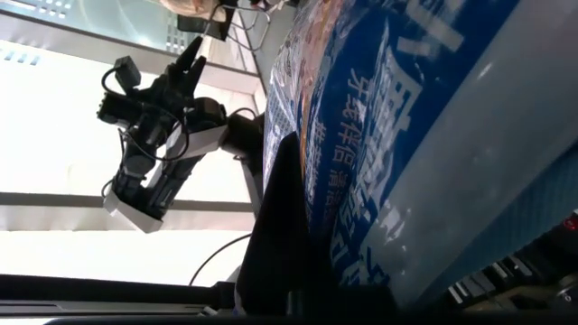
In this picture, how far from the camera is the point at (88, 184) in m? It's 1.81 metres away.
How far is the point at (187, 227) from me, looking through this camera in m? Looks like 2.06 metres.
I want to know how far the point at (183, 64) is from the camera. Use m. 0.54 metres, roughly.
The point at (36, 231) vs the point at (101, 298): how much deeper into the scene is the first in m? Just about 1.29 metres.
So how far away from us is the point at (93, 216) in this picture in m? Depth: 1.72 metres.
